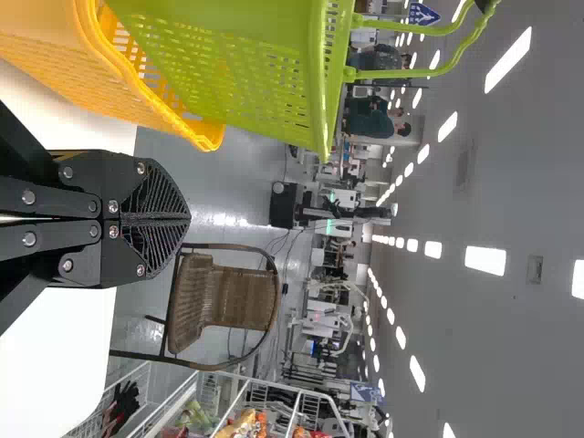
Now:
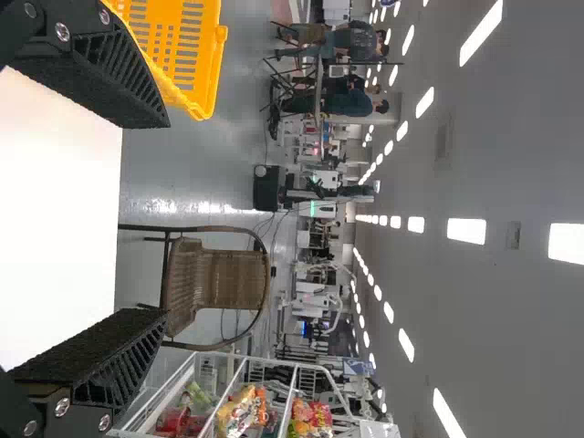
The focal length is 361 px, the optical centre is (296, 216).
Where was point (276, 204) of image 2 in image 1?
[292, 222]
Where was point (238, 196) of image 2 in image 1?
[254, 212]
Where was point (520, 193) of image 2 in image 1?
[543, 226]
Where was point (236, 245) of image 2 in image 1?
[248, 263]
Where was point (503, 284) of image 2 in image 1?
[522, 319]
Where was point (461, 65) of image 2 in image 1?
[486, 92]
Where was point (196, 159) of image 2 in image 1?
[214, 173]
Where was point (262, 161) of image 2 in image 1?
[280, 178]
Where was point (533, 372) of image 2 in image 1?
[552, 417]
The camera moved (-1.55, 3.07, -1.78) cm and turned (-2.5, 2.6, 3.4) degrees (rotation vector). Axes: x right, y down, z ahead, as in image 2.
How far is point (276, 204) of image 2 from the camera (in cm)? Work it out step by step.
In image 1: (292, 222)
Lens distortion: small
With the camera's turn undone = (292, 222) rotated by (2.5, -2.6, -3.4) degrees = (275, 207)
Shift in y = 207 - 204 = 3 px, too small to triangulate
Depth: about 456.6 cm
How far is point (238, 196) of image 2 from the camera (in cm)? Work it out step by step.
In image 1: (254, 212)
Lens distortion: small
With the camera's turn undone = (254, 212) rotated by (2.5, -2.6, -3.4) degrees = (237, 199)
Shift in y = 199 - 196 = 3 px, too small to triangulate
Depth: about 391.9 cm
